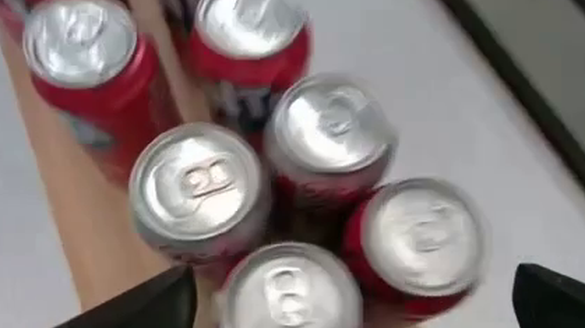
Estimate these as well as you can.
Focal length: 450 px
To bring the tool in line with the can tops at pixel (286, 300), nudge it left.
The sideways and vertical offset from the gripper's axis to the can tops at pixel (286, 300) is 0.021 metres to the left and 0.039 metres down.
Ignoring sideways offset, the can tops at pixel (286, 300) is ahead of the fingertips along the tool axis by 0.062 metres.
